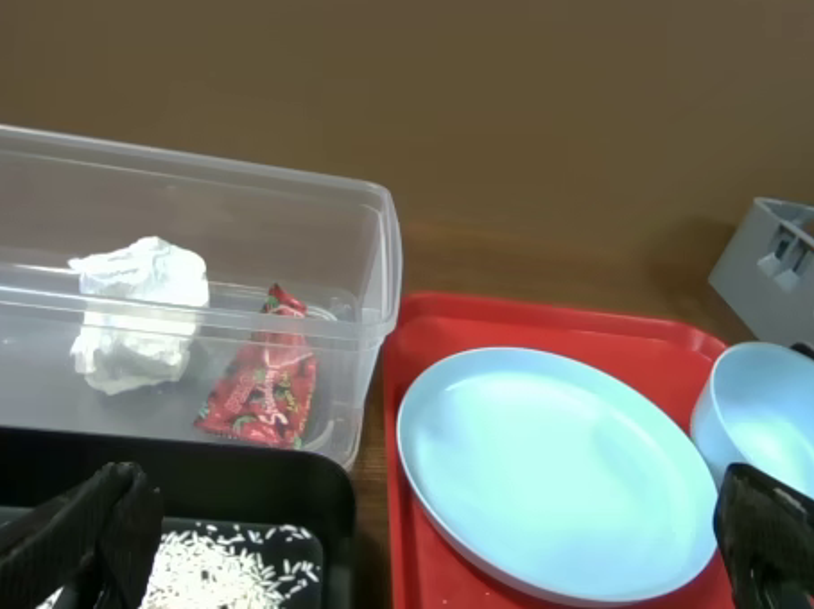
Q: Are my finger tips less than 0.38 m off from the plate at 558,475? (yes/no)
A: Yes
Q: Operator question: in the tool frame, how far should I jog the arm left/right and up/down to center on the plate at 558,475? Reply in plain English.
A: The sideways and vertical offset from the gripper's axis to the plate at 558,475 is 0.070 m right and 0.177 m down.
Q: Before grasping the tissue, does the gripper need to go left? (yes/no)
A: Yes
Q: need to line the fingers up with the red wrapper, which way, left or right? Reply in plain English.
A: From the hand's current position, the red wrapper is to the left.
